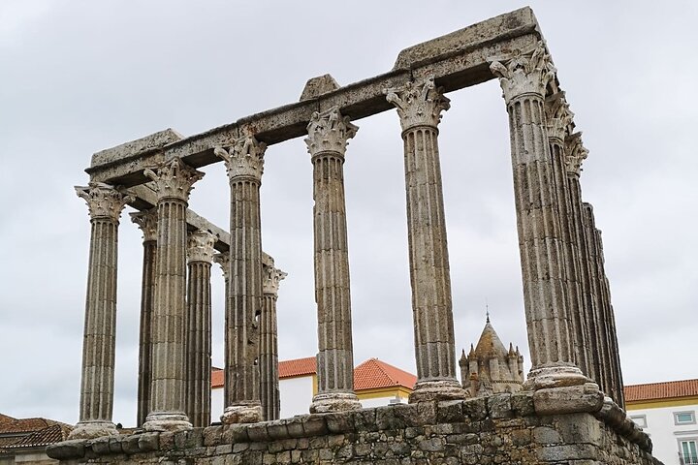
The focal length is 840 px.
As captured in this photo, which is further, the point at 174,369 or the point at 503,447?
the point at 174,369

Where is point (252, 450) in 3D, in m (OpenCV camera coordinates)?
(-1.81, 4.11, 15.80)

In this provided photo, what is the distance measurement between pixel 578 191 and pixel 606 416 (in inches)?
256

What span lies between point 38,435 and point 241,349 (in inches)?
530

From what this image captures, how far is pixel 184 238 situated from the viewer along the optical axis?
768 inches

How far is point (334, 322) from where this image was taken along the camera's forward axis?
16406 mm

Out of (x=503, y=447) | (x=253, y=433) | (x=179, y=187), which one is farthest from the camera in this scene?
(x=179, y=187)

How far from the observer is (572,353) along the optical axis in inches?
553

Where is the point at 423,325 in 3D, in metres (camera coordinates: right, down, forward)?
(1.36, 1.72, 15.43)

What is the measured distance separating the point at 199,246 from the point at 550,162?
11246mm

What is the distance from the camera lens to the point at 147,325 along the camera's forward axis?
71.4 feet

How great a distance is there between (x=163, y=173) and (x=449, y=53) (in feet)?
24.4

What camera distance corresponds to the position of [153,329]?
62.3ft

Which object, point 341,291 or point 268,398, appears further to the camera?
point 268,398

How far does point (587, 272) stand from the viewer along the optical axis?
17688 millimetres

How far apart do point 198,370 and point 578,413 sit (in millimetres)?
11351

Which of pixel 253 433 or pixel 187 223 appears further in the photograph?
pixel 187 223

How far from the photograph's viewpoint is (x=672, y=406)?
1965 inches

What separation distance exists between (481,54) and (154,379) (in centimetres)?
977

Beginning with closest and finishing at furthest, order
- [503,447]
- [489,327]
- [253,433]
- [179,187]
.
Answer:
1. [503,447]
2. [253,433]
3. [179,187]
4. [489,327]

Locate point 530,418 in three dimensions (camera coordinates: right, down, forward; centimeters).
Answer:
(287, 293, 1325)

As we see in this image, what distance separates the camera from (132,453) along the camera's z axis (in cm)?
1733

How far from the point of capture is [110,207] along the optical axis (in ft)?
68.1
